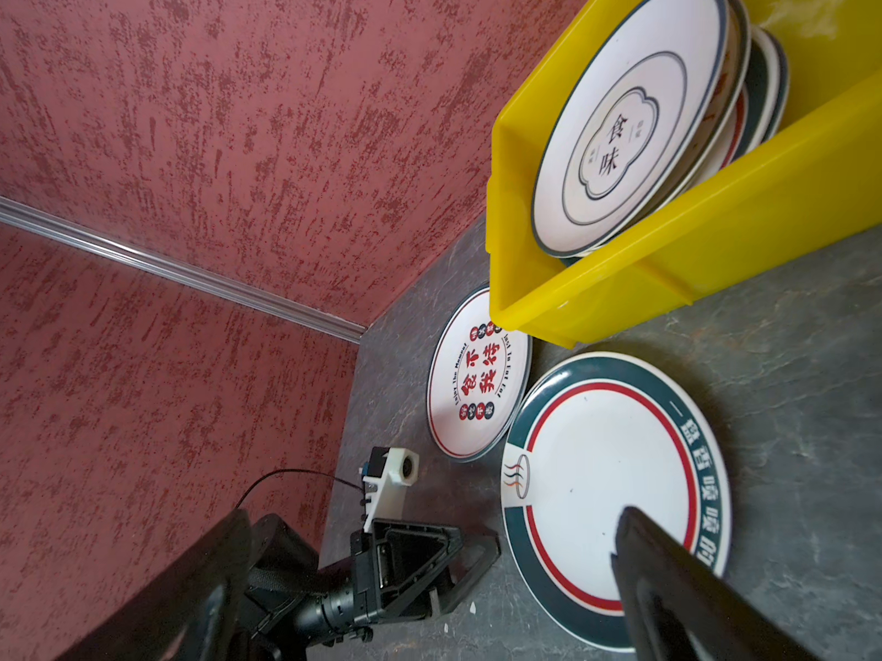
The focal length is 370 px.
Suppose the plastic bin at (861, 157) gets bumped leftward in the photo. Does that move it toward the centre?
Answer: Yes.
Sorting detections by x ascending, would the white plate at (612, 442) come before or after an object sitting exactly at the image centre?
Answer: After.
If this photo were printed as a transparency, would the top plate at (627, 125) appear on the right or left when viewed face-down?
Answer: Left.
